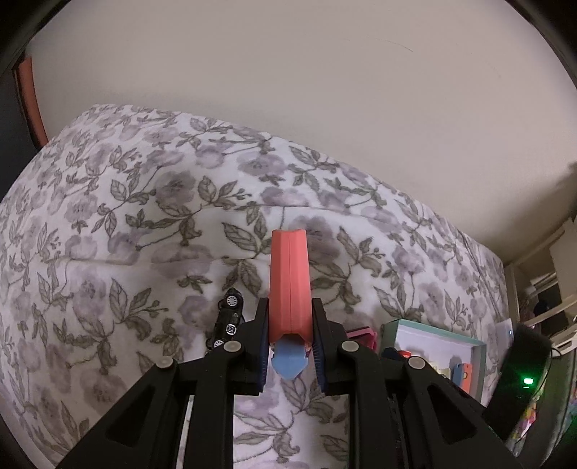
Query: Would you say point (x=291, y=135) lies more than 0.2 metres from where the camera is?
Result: yep
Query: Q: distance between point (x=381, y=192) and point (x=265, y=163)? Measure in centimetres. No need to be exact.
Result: About 21 centimetres.
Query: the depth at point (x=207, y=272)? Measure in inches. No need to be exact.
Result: I'd say 9 inches.
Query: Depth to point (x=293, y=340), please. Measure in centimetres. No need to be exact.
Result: It's roughly 10 centimetres from the lens.
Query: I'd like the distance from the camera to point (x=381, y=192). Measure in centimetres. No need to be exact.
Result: Approximately 37 centimetres.
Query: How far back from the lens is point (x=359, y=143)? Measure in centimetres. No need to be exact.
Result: Point (x=359, y=143) sits about 35 centimetres away.
